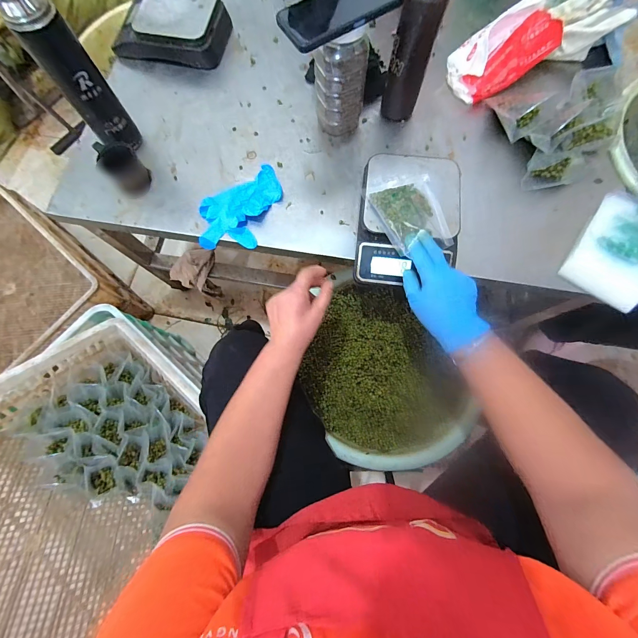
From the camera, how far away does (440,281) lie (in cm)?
38.2

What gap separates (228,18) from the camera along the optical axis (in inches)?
24.29

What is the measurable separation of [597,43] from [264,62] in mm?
637

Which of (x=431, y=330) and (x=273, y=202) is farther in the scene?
(x=273, y=202)

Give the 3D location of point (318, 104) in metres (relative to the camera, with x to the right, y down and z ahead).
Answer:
(-0.001, -0.386, 0.527)

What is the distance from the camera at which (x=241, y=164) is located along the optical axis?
1.773 ft

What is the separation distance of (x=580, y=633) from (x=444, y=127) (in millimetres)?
671

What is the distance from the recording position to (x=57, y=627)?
0.477m

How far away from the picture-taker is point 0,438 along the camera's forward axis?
572 millimetres

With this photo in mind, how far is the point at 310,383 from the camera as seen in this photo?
57.5cm

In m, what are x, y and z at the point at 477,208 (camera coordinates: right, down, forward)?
(0.277, -0.193, 0.513)

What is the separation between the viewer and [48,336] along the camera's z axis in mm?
683

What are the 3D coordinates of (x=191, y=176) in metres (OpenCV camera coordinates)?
(-0.232, -0.261, 0.535)

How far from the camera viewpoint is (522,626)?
0.191 metres

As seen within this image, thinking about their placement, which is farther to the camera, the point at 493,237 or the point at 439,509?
the point at 493,237

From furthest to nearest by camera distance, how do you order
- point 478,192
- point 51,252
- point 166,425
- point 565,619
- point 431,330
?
point 51,252 > point 166,425 > point 478,192 > point 431,330 > point 565,619

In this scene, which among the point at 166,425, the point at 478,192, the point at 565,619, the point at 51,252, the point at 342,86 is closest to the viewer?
the point at 565,619

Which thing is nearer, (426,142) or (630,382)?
(426,142)

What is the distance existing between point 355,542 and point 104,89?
70.6 centimetres

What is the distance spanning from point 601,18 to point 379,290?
0.595m

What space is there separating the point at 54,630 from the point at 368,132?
1.006 metres

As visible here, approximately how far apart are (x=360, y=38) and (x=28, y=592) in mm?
1021

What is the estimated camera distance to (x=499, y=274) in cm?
48.5
